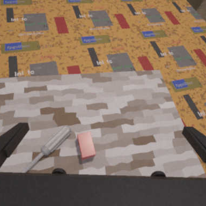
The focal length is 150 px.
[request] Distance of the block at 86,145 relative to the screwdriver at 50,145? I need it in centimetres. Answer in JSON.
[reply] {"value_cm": 5.8}
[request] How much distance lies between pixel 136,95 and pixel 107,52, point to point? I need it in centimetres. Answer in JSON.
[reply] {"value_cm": 13.7}
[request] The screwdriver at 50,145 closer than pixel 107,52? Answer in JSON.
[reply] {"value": true}
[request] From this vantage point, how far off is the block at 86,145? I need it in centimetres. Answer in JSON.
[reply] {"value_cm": 24.4}
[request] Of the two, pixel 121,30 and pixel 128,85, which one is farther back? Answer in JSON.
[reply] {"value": "pixel 121,30"}
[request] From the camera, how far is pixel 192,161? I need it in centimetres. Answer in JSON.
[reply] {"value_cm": 28.6}
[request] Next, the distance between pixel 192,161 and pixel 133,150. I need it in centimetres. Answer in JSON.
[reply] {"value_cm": 11.4}
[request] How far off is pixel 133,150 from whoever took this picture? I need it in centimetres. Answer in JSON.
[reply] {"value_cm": 27.8}
